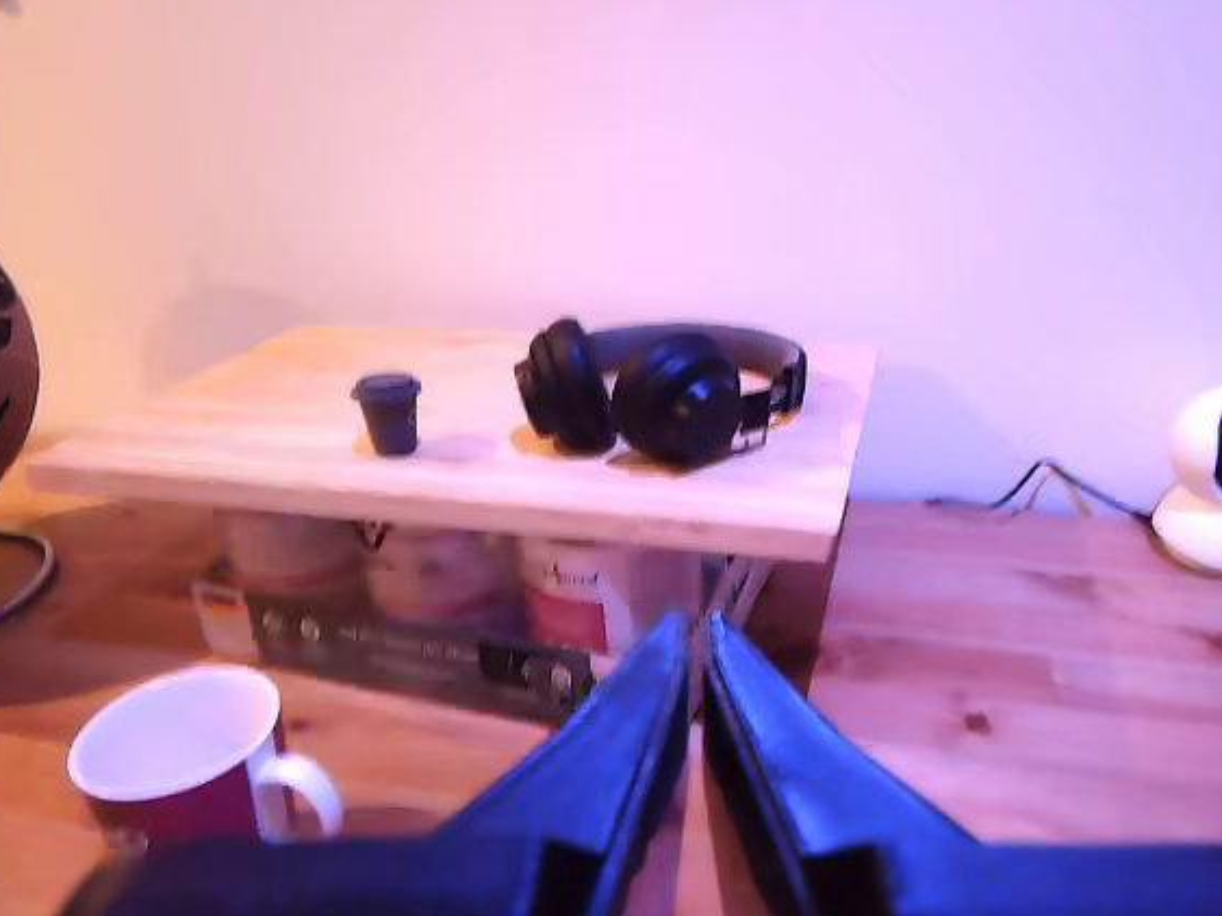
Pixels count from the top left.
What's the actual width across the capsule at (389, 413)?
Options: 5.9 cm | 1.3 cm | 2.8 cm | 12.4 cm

2.8 cm

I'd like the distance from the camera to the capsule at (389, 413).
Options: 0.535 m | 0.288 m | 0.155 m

0.535 m

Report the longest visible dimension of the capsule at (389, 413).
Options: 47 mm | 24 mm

47 mm

